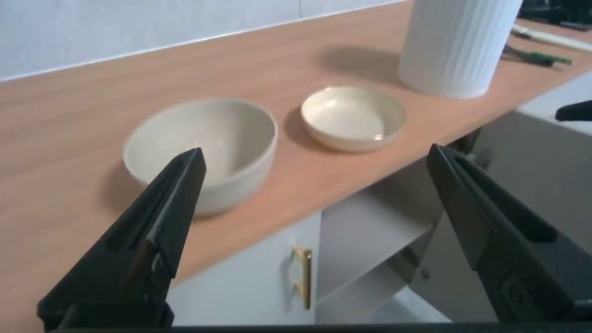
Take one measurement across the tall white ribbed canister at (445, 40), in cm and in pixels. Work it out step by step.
Real size ≈ 14.6 cm
Edge pixels: (407, 31), (500, 53)
Apparent size = sqrt((500 - 407)^2 + (53 - 31)^2) = 96 px
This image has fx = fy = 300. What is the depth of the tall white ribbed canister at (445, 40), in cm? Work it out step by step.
Depth = focal length * real size / apparent size = 300 * 14.6 / 96 = 45.6 cm
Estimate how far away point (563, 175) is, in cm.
52.9
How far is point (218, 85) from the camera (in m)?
0.537
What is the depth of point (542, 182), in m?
0.558
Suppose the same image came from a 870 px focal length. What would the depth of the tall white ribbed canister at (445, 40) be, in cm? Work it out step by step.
Depth = focal length * real size / apparent size = 870 * 14.6 / 96 = 132.3 cm
